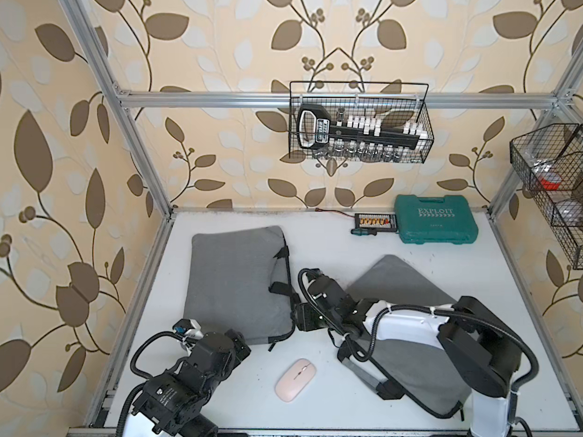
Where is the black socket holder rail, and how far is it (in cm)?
(315, 130), 86.8 cm
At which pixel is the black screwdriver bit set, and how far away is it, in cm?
(365, 224), 117.3 cm
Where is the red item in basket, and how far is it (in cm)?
(549, 180), 82.4 cm
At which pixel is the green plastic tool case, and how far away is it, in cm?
(450, 219), 114.3 cm
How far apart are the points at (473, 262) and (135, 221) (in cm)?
107.7
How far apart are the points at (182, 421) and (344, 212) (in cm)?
85.5
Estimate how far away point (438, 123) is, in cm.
101.3
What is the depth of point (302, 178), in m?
1.166
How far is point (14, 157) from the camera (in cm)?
64.2
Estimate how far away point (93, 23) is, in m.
0.816
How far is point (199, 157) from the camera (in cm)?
110.1
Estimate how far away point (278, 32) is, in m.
0.828
